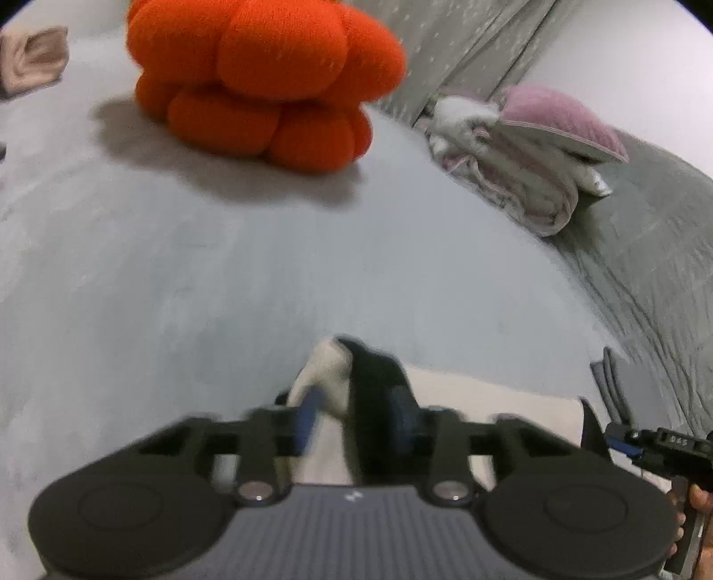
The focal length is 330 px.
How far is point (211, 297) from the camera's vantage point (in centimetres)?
20.4

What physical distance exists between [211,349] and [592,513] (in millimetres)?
188

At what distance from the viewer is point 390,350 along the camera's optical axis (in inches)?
10.14

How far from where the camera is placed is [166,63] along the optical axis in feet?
0.676

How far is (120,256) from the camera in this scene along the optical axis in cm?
18.2

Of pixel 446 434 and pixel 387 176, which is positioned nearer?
pixel 446 434

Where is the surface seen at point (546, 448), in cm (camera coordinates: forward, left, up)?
(7.2, -5.0, -3.5)

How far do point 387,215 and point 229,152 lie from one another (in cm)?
22.4

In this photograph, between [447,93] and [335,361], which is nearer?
[335,361]

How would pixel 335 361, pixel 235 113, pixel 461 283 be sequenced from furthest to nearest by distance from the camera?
pixel 461 283, pixel 235 113, pixel 335 361

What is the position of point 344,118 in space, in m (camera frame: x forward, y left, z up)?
(0.393, 0.014, 0.262)

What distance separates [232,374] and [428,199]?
0.536m

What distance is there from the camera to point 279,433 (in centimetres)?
9.2

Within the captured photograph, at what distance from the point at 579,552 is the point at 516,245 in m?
0.792

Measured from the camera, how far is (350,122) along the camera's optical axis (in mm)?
414

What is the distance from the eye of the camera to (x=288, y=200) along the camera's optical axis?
1.095 feet

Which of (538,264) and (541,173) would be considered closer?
(538,264)

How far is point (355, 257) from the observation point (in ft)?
1.064

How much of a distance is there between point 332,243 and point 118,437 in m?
0.254

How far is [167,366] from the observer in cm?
15.7

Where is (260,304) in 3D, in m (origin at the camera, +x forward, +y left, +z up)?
(0.221, 0.064, 0.006)

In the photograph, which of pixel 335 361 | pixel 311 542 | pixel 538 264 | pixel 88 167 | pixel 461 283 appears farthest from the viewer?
pixel 538 264

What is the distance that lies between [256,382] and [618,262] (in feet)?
3.513
